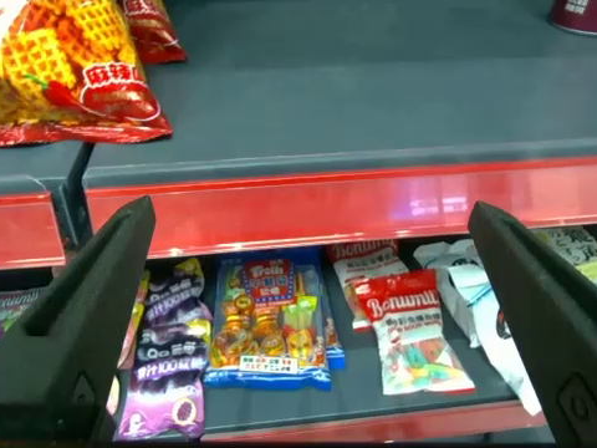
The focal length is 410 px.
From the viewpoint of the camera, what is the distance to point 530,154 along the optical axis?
239 mm

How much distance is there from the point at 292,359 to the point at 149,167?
14.93 inches

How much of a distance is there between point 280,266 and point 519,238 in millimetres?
529

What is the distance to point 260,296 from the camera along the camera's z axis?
59.1 centimetres

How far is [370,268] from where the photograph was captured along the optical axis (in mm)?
650

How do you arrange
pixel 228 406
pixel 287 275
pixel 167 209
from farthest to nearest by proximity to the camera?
pixel 287 275 > pixel 228 406 > pixel 167 209

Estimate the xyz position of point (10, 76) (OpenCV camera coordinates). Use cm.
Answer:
(-14.8, -7.6, 20.6)

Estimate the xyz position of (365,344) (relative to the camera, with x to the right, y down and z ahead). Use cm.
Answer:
(9.5, 17.1, 58.2)

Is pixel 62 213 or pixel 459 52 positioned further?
pixel 459 52

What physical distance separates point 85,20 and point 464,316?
560mm

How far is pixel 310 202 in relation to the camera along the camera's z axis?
0.228 metres

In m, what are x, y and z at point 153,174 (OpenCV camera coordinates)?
(-0.078, -0.026, 0.220)

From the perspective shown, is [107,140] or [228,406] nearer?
[107,140]

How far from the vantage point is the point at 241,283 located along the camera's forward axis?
0.605m

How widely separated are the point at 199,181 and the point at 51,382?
0.166m

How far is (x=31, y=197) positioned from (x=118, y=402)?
0.406 m

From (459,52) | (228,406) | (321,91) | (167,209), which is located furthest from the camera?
(228,406)

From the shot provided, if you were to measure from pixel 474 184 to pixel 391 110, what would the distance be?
0.075 metres

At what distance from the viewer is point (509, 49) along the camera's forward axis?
1.160 feet

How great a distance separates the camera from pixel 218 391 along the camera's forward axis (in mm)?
522

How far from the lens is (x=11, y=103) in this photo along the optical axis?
21.9 centimetres

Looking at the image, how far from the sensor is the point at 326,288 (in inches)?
25.22

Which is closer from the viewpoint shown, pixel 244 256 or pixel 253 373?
pixel 253 373
